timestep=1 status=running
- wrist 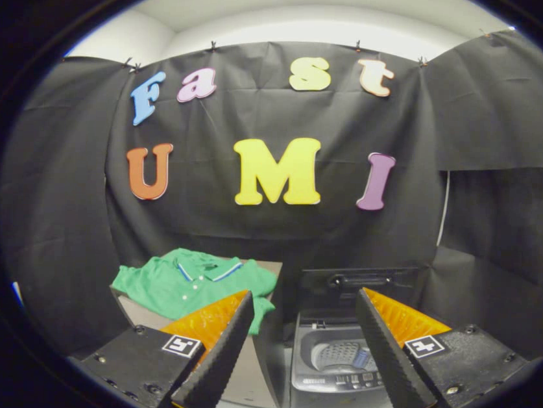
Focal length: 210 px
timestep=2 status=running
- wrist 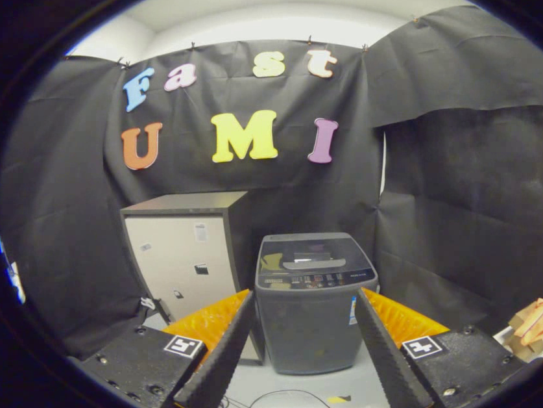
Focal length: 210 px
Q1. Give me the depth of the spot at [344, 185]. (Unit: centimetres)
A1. Roughly 117.5 cm.

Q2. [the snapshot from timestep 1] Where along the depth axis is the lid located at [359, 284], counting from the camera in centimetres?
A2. Roughly 51.1 cm.

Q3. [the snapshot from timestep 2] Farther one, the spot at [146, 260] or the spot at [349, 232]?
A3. The spot at [349, 232].

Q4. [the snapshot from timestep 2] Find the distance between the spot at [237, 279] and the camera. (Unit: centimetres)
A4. Roughly 57.7 cm.

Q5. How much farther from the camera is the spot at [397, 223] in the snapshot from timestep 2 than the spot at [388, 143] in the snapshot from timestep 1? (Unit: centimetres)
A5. 16.4 cm.

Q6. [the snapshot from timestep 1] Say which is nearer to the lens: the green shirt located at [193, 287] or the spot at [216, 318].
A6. The spot at [216, 318].

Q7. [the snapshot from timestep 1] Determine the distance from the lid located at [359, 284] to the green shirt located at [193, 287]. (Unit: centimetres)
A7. Roughly 43.7 cm.

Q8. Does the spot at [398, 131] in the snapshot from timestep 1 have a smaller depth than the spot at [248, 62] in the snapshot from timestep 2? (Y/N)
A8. Y.

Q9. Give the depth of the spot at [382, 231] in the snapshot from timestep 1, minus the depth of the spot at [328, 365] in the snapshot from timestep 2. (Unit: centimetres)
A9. 27.1 cm.

